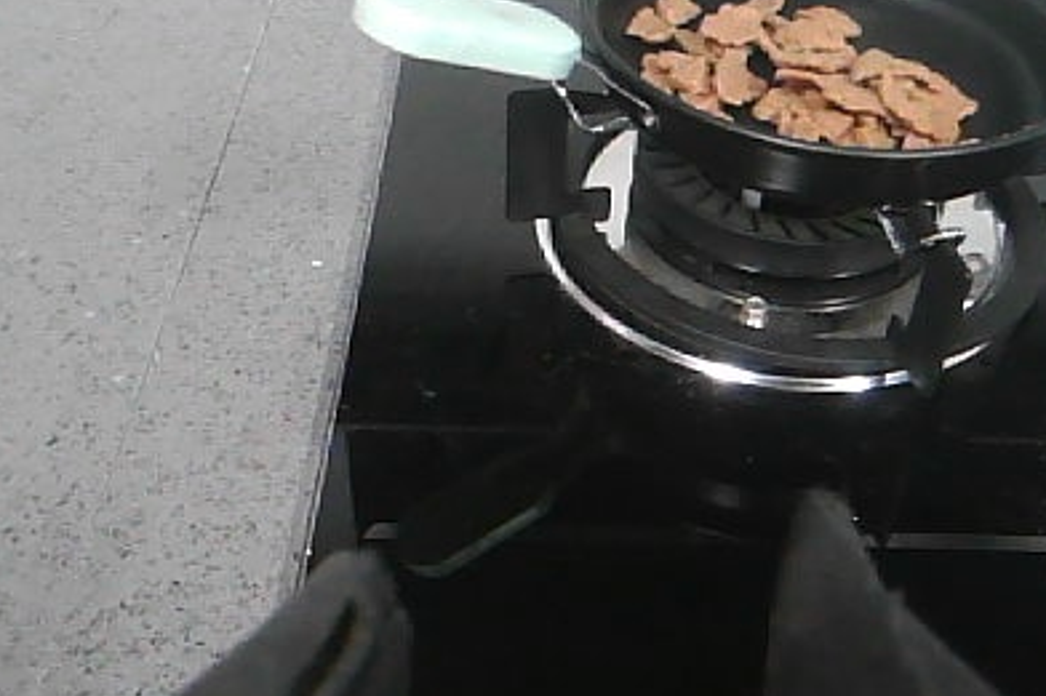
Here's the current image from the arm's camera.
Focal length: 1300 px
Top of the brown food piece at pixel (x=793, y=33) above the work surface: 7.8 centimeters
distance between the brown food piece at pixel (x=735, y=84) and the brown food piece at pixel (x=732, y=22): 3.2 centimeters
